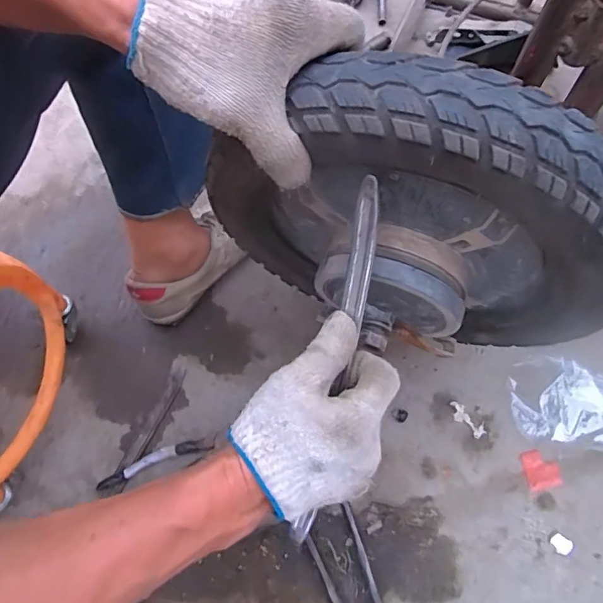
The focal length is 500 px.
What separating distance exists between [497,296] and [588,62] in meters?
0.185

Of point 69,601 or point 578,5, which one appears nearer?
point 69,601

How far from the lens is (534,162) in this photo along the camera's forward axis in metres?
0.267

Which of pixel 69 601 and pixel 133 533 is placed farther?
pixel 133 533

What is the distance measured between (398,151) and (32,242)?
1.933 ft

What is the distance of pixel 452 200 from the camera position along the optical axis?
0.336 m

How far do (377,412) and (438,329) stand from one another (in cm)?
13.4

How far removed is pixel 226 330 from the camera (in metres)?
0.655

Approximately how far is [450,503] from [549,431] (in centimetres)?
14.3

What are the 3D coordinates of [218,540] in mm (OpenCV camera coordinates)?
(-52, 148, 313)

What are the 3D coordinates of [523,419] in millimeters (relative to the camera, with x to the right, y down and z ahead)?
(263, 139, 596)

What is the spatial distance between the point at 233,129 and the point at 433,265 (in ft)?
0.580

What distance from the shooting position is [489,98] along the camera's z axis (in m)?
0.263

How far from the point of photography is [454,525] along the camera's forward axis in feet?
1.835

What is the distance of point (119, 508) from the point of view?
0.296 m

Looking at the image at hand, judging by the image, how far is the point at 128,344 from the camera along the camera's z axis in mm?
646

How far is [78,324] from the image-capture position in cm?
65.4

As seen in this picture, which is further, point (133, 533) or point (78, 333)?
point (78, 333)

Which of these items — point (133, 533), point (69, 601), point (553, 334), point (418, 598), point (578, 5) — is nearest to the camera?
point (69, 601)

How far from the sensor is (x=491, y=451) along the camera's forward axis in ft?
1.923

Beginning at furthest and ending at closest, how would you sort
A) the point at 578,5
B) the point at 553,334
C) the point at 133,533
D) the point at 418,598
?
1. the point at 418,598
2. the point at 553,334
3. the point at 578,5
4. the point at 133,533

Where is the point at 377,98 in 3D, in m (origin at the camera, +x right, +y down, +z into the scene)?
(0.041, -0.111, 0.274)

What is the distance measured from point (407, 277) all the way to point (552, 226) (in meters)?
0.099
